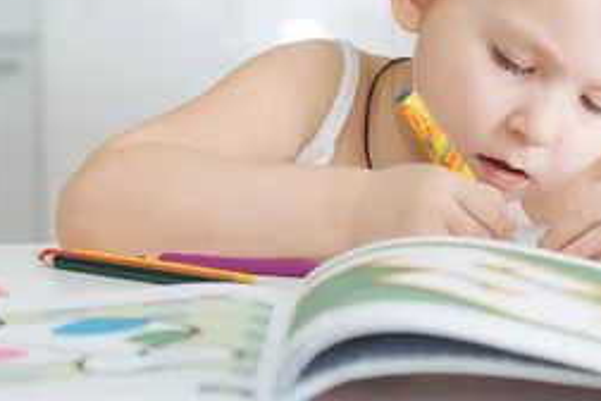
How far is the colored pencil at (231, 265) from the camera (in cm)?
93.0
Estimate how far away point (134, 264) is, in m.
0.881
